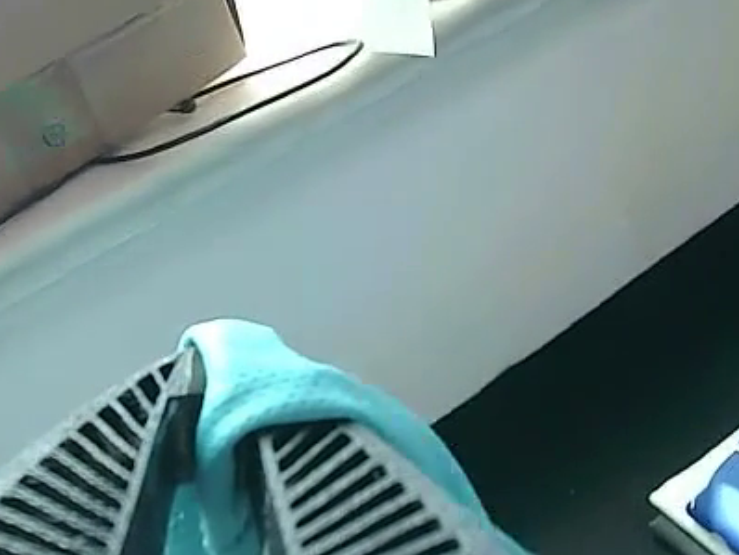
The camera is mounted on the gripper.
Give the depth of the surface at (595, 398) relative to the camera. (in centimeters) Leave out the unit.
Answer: 58.5
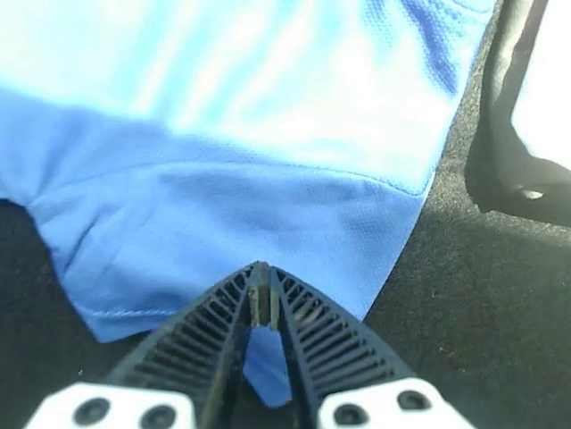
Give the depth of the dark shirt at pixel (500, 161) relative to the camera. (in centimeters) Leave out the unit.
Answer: 14.9
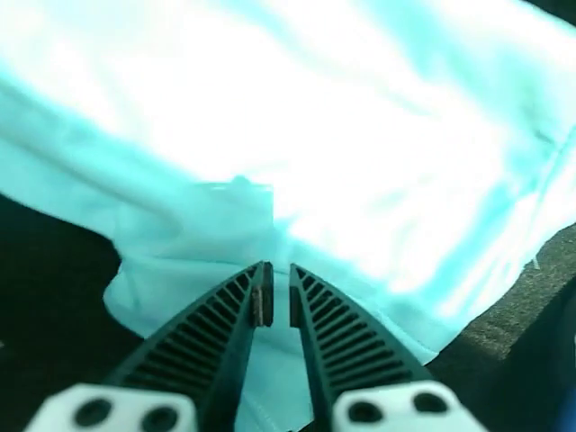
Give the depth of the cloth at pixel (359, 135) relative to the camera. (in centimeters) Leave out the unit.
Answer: 16.0
